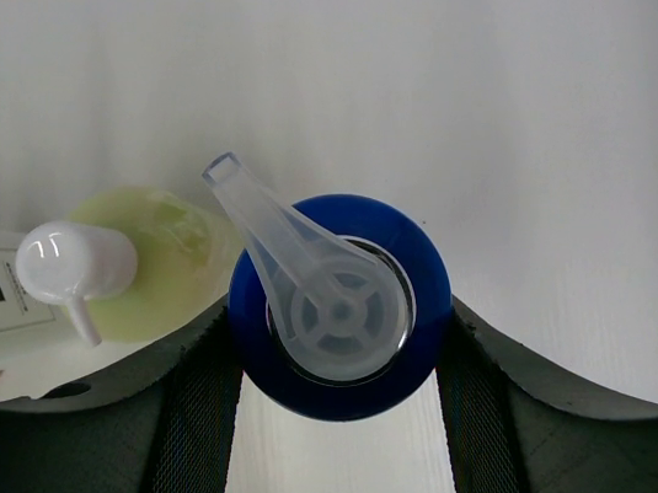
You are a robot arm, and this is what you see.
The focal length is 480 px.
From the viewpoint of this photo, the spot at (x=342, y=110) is 34.6cm away.
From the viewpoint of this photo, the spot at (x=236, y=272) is 11.7cm away.
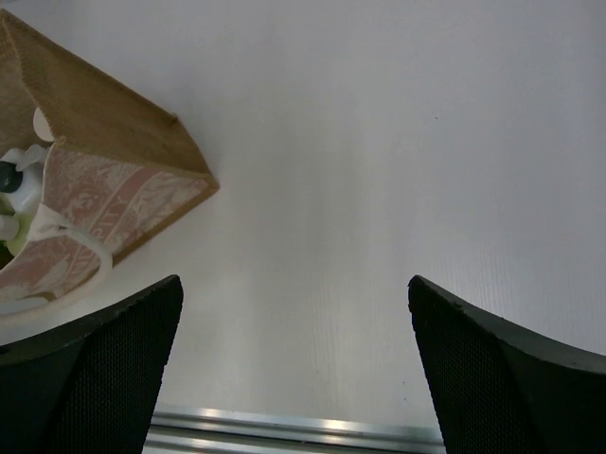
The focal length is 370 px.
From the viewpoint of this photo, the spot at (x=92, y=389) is 8.5cm away.
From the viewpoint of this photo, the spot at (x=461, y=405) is 10.0cm away.
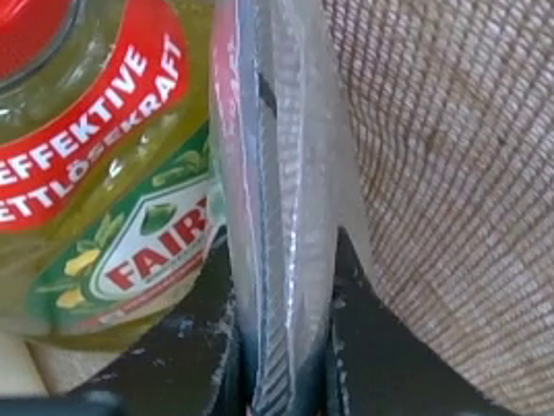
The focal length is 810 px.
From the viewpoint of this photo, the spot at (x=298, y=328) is 9.7cm away.
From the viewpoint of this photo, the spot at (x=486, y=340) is 17.2cm away.
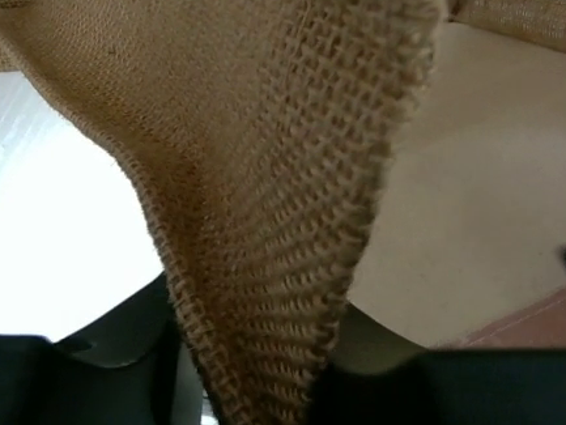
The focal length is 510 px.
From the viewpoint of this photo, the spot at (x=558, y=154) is 24.0cm away.
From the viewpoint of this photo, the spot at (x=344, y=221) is 6.9cm away.
